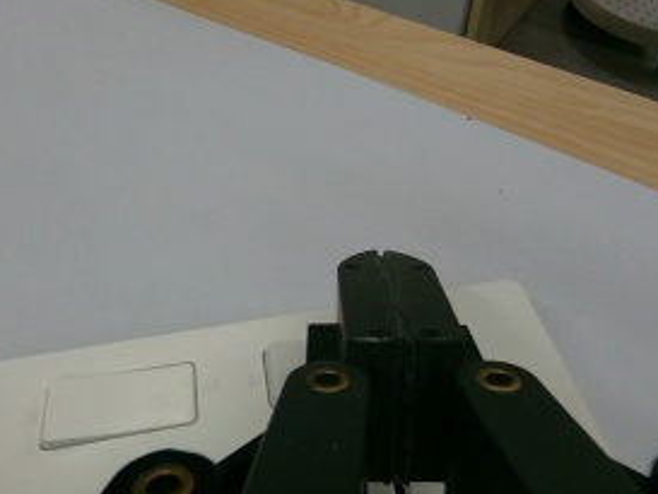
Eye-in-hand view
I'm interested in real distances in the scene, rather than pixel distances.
how far apart pixel [114, 266] and pixel [565, 345] 13.2 cm.
I'd like the distance from the camera to pixel [141, 280]. 15.4 cm.
How far is pixel [565, 345] from me, looking through this camera? 14.1 cm.
